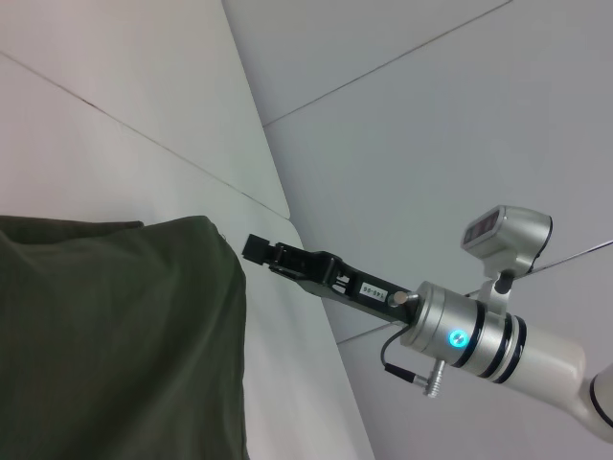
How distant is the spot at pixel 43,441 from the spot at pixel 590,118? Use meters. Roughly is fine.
Roughly 0.78m
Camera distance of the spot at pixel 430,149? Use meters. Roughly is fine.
Roughly 0.86m
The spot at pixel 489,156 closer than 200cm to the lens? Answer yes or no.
Yes
